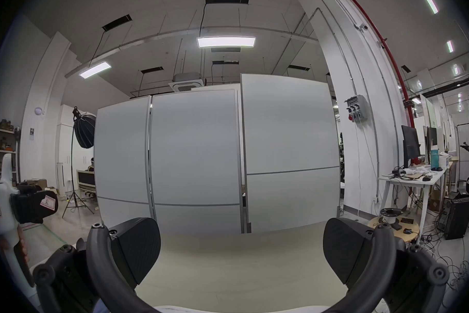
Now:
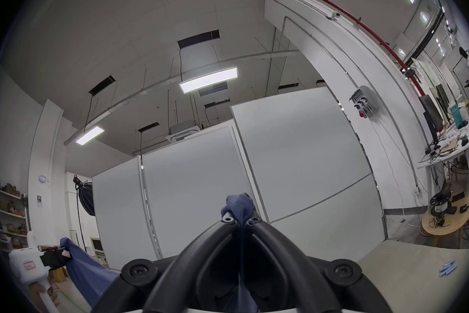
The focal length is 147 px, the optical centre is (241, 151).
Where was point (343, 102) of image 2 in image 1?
[339, 101]
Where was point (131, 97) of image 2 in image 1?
[145, 39]
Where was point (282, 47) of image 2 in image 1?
[305, 32]
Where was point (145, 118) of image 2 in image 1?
[151, 61]
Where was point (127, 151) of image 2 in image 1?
[125, 90]
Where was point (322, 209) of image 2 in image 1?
[289, 178]
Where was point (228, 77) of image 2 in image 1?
[244, 44]
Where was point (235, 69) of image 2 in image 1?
[253, 39]
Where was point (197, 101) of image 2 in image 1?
[207, 55]
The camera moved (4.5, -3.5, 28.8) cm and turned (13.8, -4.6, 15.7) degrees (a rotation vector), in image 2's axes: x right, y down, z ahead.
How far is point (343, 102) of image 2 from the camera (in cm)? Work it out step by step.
Same point in image 1: (339, 101)
Lens distortion: too large to triangulate
Depth by eye: about 195.7 cm
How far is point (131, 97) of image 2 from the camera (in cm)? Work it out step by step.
Same point in image 1: (145, 39)
Lens distortion: too large to triangulate
Depth by eye: about 318.3 cm
